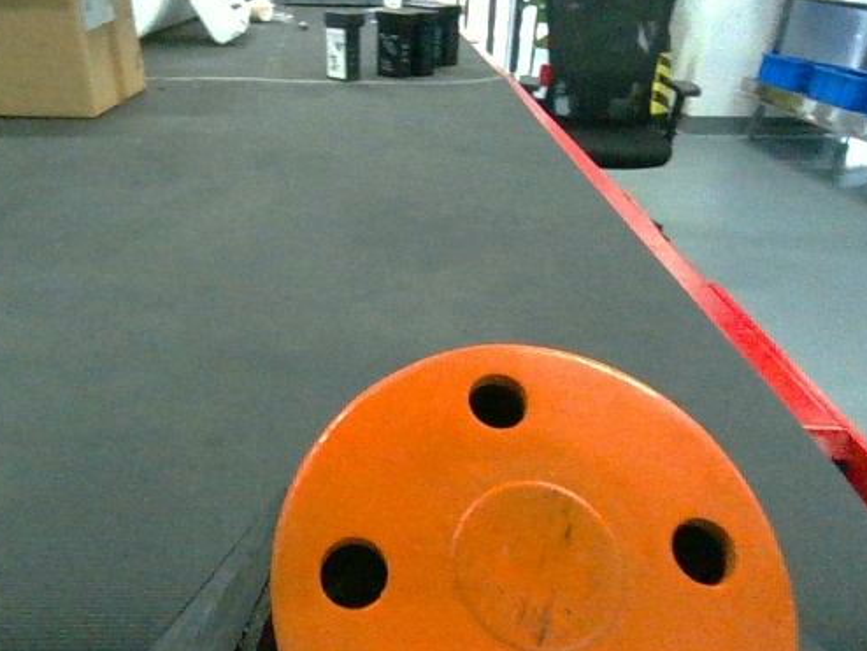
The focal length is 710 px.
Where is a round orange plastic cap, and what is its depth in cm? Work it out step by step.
Location: (527, 562)
Opposite edges: (274, 548), (778, 548)
Span in pixels = 778 - 274 = 504 px
True span: about 4.7 cm
Depth = focal length * true span / span in pixels = 710 * 4.7 / 504 = 6.6 cm
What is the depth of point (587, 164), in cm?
101.1
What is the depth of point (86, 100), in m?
1.17
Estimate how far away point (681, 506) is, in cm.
6.6
